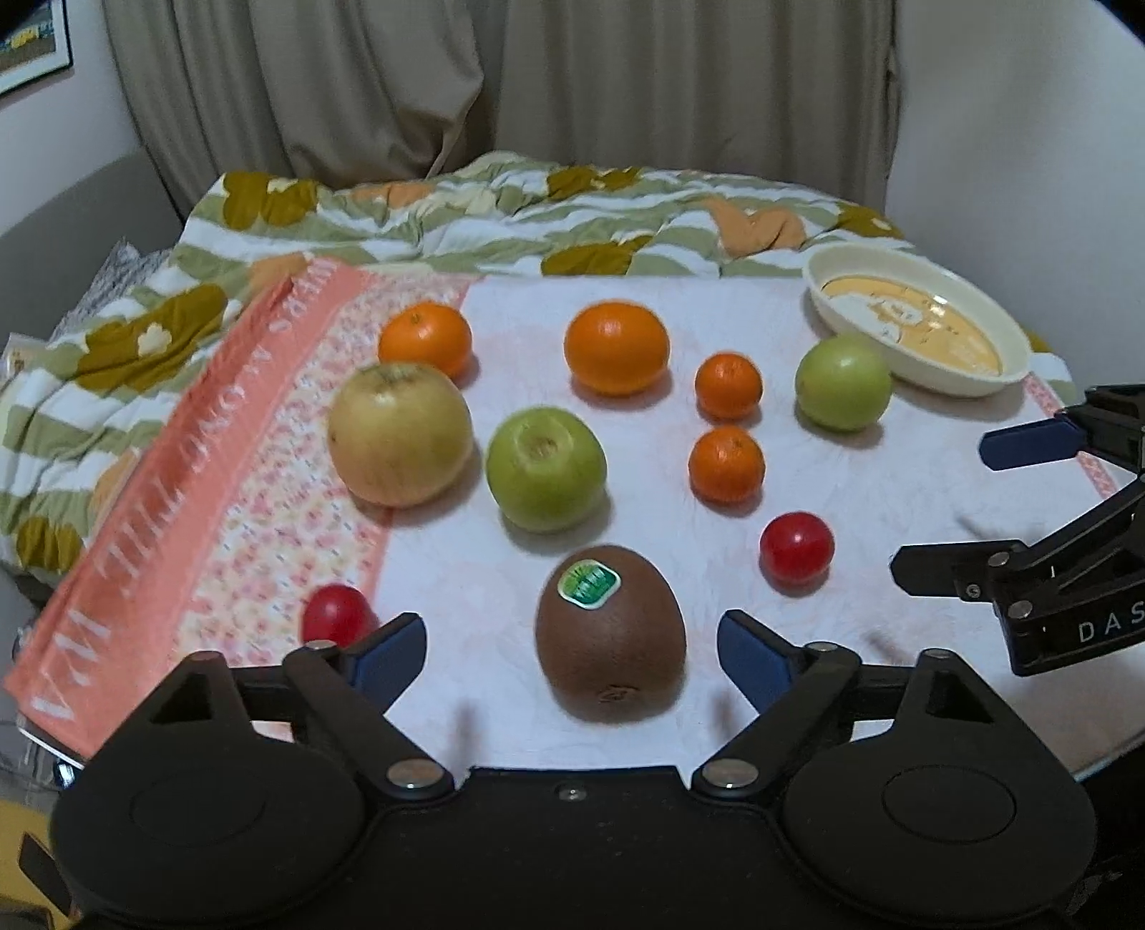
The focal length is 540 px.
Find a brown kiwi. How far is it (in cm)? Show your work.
Position in the image: (610, 624)
Endpoints: (535, 632), (685, 632)
Apparent size = 685 - 535 = 150 px
True size ≈ 5.1 cm
Distance from the camera = focal length × true size / apparent size = 540 × 5.1 / 150 = 18.4 cm
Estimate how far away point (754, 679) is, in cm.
12.2
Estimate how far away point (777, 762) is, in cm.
6.3
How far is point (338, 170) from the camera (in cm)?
114.0
